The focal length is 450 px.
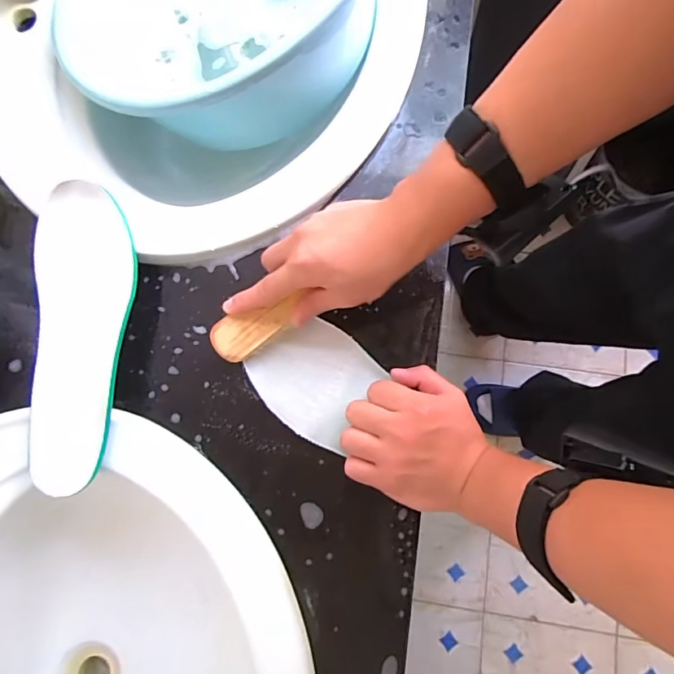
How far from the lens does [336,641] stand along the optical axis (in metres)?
0.36

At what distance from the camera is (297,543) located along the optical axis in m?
0.38

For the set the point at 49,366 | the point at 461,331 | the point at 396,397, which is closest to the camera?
the point at 396,397

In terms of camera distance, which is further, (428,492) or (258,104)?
(258,104)

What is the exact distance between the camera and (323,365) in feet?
1.31

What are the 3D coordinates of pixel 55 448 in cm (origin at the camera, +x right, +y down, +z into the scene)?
(-23.1, 9.1, 37.4)

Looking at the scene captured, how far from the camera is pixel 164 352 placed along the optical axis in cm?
41.2

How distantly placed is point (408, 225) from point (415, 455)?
17.1cm

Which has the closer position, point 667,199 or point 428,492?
point 428,492

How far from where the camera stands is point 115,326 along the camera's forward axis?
16.30 inches

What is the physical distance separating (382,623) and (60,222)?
443mm

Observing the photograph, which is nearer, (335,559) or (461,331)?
(335,559)

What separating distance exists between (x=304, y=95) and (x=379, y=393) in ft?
1.00

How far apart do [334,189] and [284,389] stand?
0.20 m

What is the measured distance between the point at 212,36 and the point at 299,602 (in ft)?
1.80

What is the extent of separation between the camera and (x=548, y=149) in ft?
0.91

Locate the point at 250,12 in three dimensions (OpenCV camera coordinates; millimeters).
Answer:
(-91, -341, 477)

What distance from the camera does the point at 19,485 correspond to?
38.5cm

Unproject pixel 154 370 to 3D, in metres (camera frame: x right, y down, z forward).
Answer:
(-0.164, 0.030, 0.409)

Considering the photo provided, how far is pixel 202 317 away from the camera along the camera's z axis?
41.7 cm

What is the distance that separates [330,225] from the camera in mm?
341

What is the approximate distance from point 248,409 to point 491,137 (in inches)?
11.07

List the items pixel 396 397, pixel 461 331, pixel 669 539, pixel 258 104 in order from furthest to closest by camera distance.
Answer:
pixel 461 331
pixel 258 104
pixel 396 397
pixel 669 539
